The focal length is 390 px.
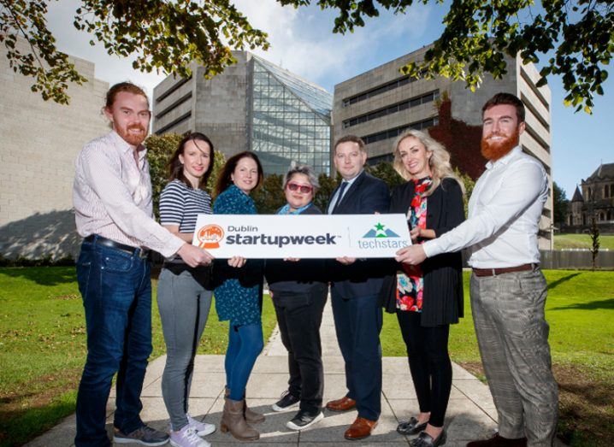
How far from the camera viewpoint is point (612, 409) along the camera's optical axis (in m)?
4.49

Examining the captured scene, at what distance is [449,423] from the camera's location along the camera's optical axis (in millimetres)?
3914

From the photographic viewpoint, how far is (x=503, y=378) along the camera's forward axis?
10.6 feet

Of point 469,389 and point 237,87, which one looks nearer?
point 469,389

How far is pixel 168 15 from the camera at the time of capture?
606 cm

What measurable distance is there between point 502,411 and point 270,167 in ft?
211

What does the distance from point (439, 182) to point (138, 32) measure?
5586mm

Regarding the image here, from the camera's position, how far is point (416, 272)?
361cm

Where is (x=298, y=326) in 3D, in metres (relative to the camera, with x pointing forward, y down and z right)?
(3.78, 0.99, -0.08)

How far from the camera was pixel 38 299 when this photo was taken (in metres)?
16.0

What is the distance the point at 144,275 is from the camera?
3277mm

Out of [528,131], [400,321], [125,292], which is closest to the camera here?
[125,292]

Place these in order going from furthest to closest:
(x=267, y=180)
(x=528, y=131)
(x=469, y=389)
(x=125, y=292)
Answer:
1. (x=528, y=131)
2. (x=267, y=180)
3. (x=469, y=389)
4. (x=125, y=292)

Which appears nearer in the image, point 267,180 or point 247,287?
point 247,287

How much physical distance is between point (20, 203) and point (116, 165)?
2783 centimetres

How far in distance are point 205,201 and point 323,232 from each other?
3.87 feet

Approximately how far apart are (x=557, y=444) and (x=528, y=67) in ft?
210

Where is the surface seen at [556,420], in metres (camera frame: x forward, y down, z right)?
(2.86, 1.44, 1.82)

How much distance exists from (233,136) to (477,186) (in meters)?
64.8

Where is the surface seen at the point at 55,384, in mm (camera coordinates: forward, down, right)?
(5238, 2152, -3372)

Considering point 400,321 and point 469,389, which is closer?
point 400,321

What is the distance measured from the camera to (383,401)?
457 cm

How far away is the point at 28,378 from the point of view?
18.2ft
